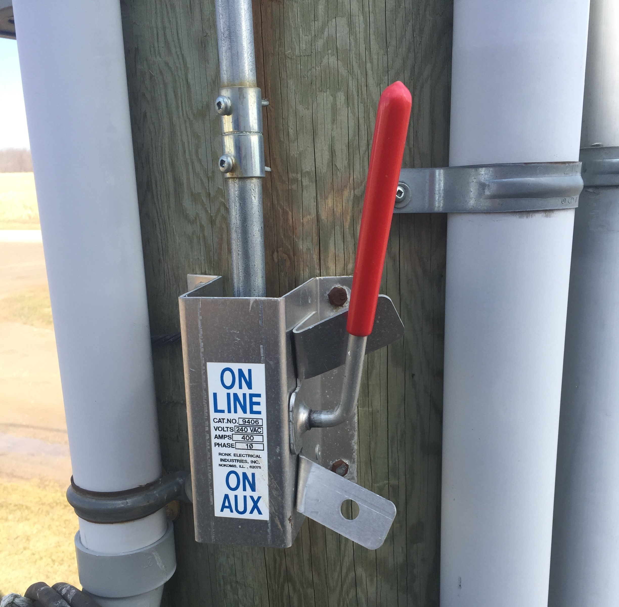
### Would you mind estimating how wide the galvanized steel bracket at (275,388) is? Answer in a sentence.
Side to side, the width of the galvanized steel bracket at (275,388) is about 0.107 metres.

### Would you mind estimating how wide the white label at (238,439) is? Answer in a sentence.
Side to side, the width of the white label at (238,439) is about 0.035 metres.

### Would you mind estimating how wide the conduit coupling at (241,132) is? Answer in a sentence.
Side to side, the width of the conduit coupling at (241,132) is about 0.027 metres.

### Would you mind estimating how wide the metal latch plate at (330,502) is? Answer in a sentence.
Side to side, the width of the metal latch plate at (330,502) is about 0.033 metres.

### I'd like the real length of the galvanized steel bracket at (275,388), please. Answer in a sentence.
Lengthwise, the galvanized steel bracket at (275,388) comes in at around 0.160 metres.

